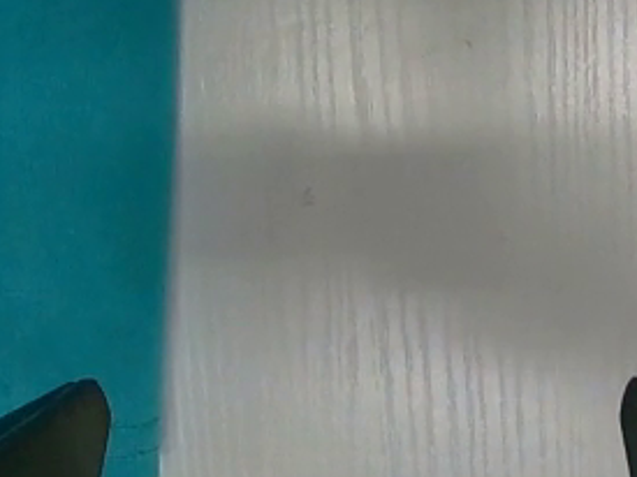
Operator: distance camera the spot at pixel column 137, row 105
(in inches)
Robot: 9.1
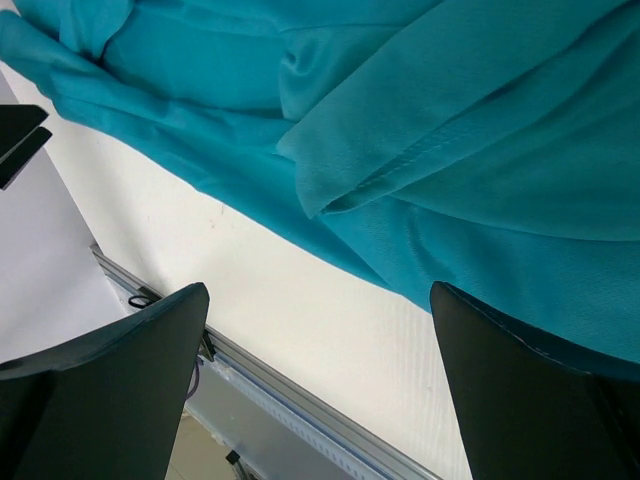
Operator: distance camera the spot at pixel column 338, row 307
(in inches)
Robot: 12.3
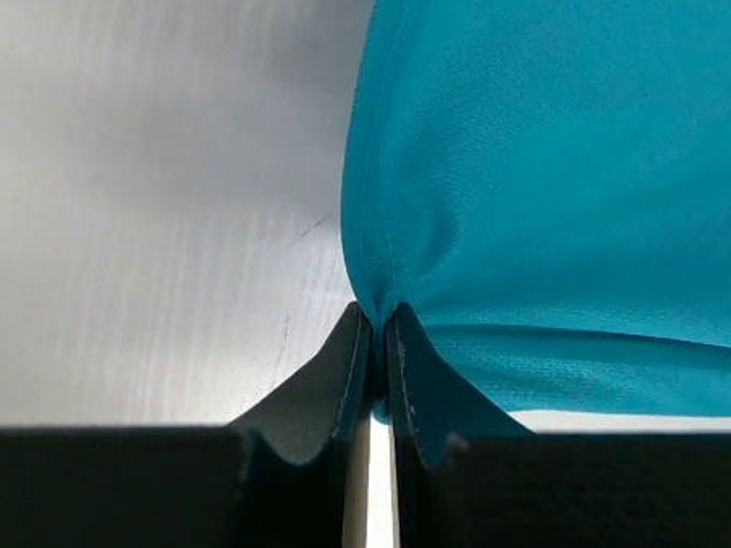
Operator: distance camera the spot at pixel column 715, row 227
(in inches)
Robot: 6.5
